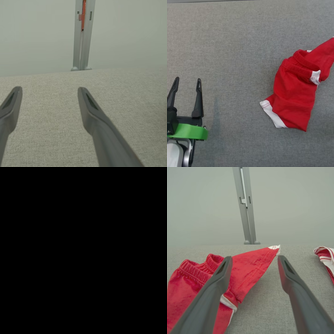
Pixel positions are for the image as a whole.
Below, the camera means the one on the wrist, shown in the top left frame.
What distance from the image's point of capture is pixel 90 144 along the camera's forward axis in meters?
0.208

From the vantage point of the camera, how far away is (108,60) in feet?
2.516

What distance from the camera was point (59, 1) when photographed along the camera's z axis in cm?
56.5

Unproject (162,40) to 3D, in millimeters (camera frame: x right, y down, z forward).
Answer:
(378, -214, 793)

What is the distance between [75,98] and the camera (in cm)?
29.4

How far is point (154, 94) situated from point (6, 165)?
30.8cm

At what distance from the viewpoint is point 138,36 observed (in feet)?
2.442

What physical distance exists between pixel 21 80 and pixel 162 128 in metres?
0.311

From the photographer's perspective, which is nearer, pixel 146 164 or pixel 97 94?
pixel 146 164

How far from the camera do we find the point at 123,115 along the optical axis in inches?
10.53

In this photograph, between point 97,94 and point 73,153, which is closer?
point 73,153

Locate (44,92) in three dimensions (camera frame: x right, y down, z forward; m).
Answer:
(-0.085, 0.020, 0.303)

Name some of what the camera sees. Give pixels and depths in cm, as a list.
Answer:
- grey post [87, 33]: 66.7 cm

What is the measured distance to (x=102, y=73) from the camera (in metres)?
0.413

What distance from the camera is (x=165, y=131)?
24.8 cm

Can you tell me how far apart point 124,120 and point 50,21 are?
1.693 ft

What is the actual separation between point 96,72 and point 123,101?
141 millimetres

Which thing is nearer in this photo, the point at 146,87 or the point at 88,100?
the point at 88,100
